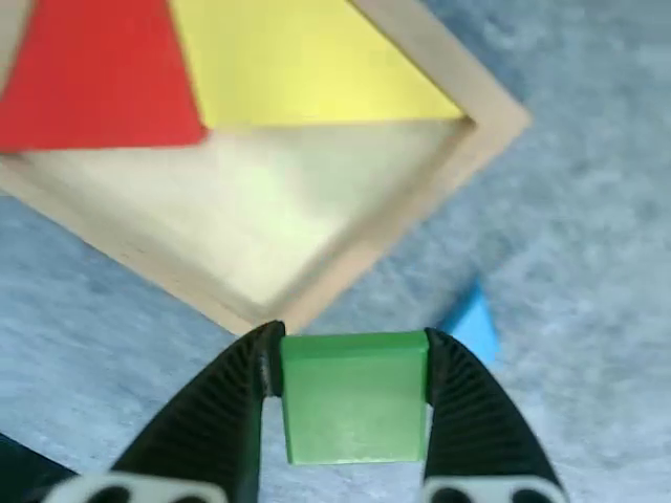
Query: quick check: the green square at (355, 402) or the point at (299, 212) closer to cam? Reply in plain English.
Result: Between the green square at (355, 402) and the point at (299, 212), the lens is nearest to the green square at (355, 402).
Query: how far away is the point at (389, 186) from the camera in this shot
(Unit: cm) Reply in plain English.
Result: The depth at the point at (389, 186) is 13.8 centimeters.
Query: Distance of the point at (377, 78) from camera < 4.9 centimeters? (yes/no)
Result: no
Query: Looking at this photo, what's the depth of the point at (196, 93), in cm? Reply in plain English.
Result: The distance from the camera to the point at (196, 93) is 12.5 centimeters.
